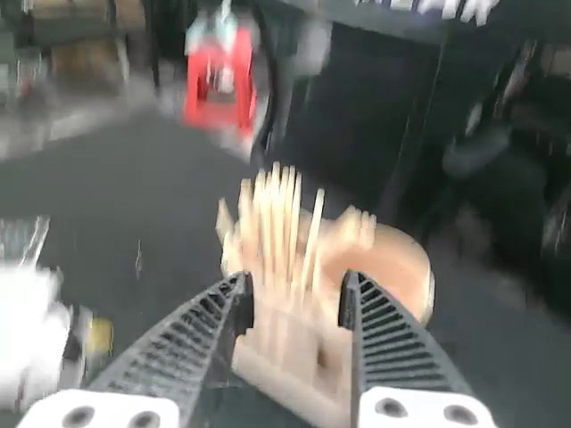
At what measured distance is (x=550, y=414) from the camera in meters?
0.371

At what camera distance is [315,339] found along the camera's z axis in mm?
313

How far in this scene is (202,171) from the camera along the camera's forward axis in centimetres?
56.9

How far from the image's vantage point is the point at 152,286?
440mm

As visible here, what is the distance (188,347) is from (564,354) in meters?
0.459

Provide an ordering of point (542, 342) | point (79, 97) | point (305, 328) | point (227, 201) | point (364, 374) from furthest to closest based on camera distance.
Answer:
point (79, 97) > point (227, 201) > point (542, 342) > point (305, 328) > point (364, 374)

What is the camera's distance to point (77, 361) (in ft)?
1.247

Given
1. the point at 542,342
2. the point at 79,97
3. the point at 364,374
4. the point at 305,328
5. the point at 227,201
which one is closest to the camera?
the point at 364,374

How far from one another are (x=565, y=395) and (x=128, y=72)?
94.08 inches

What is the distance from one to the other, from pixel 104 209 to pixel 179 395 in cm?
47.9

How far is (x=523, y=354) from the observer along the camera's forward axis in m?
0.410

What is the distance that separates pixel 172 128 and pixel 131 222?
7.73 inches

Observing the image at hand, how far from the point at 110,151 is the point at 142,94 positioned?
1.695 metres

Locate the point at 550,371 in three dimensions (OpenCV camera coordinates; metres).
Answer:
(0.266, 0.161, 0.399)

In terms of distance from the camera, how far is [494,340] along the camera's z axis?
419 millimetres

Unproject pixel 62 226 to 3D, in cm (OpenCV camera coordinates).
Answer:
(-26.3, 2.1, 49.1)

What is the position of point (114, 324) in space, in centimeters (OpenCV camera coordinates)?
(-16.6, 11.6, 40.8)

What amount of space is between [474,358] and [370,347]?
0.375 meters

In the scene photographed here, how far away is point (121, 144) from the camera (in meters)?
0.603

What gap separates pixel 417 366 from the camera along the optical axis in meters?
0.087

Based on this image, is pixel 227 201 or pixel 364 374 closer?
pixel 364 374

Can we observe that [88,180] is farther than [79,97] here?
No

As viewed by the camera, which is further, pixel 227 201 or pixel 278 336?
pixel 227 201
